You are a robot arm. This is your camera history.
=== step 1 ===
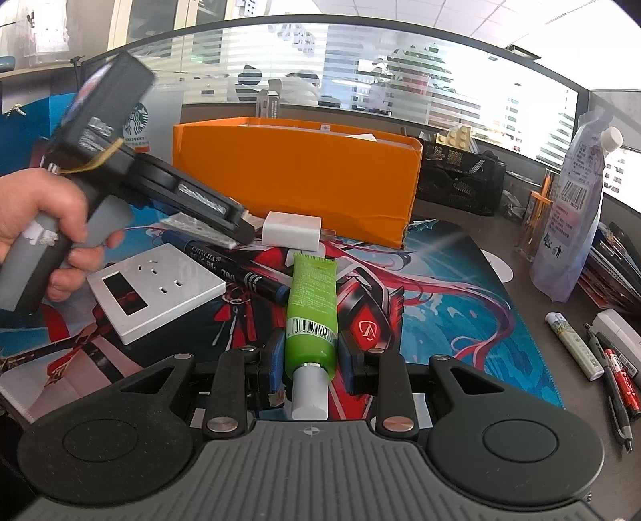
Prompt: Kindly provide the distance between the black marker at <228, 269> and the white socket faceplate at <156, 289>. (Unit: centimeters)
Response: 5.8

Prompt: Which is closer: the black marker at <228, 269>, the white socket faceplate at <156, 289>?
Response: white socket faceplate

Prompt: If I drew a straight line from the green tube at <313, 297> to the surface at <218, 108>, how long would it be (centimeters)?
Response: 64.2

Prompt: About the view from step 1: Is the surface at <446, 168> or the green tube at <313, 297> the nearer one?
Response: green tube at <313, 297>

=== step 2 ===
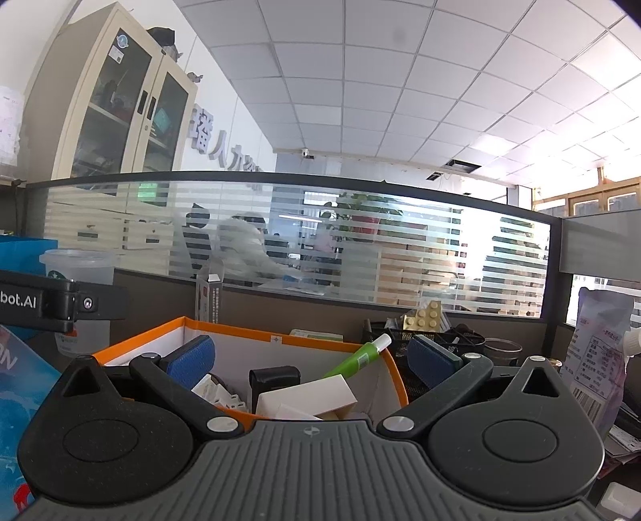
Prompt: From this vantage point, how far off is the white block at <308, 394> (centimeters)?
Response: 24.6

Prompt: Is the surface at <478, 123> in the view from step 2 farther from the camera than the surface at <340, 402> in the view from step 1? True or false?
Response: True.

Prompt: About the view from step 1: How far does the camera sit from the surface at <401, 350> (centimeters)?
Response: 17.5

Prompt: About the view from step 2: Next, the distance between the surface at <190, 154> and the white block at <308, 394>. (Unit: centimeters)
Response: 242.5

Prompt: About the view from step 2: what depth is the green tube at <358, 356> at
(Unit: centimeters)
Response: 33.0

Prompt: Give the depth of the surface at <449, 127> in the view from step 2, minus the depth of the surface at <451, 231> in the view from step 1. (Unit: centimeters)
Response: 272.1

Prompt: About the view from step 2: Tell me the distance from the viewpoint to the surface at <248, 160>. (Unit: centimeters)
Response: 366.8

